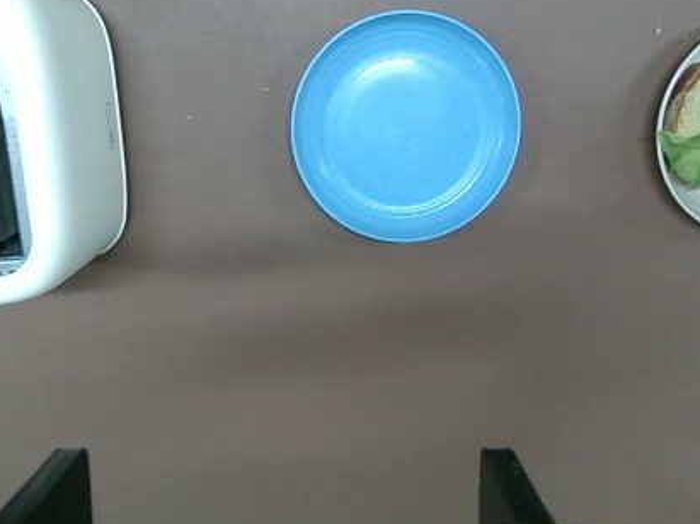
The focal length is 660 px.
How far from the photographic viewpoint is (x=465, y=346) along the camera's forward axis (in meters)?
0.645

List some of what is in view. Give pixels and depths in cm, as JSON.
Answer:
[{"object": "toaster", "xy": [58, 138], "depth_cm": 42.2}, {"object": "table", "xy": [280, 494], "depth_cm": 67.3}]

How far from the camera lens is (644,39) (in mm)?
582

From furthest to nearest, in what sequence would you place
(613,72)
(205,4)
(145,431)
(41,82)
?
(145,431) → (613,72) → (205,4) → (41,82)

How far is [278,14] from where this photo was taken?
0.552m

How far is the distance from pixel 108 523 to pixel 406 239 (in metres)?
0.413

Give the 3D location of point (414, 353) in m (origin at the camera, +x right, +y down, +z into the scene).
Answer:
(0.061, 0.086, 0.643)

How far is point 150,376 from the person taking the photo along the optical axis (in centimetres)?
63.0

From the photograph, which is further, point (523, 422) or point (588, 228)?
point (523, 422)

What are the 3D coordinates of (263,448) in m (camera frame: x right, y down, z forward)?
(-0.086, 0.182, 0.659)

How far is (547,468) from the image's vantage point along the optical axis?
0.686 m

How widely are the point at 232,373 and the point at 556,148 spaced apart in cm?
36.8

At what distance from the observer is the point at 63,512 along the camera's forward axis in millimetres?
138

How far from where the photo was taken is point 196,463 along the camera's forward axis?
65.8cm

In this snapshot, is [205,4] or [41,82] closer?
[41,82]

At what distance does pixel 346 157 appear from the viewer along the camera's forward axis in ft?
1.906

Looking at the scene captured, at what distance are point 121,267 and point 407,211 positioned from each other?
0.874 ft

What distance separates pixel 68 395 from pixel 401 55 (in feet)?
1.453
